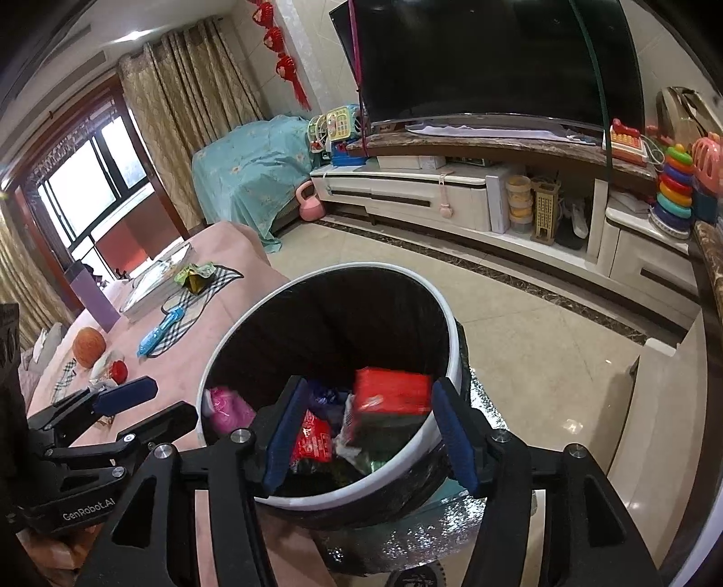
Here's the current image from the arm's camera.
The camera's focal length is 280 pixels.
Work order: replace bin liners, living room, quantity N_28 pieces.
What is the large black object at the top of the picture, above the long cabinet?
A television
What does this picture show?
A robotic gripper is positioned over a black-lined bin with some items in it, in a living room with a large TV, a long low cabinet and children's toys.
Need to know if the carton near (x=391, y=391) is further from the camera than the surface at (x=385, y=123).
no
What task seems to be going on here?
The gripper seems to be dropping a red item into a trash bin.
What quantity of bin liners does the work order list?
N_28 pieces
